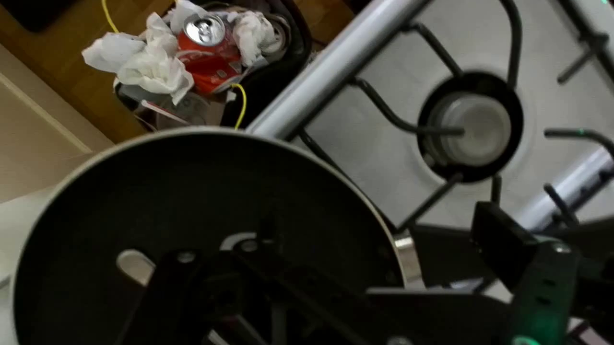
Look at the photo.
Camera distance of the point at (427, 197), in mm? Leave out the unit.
331
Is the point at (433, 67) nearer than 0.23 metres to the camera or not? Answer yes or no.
no
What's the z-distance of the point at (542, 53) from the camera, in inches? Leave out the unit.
12.1
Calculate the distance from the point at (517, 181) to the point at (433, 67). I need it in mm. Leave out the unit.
137
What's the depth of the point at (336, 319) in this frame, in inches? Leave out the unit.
3.0
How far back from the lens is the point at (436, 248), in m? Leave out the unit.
0.236
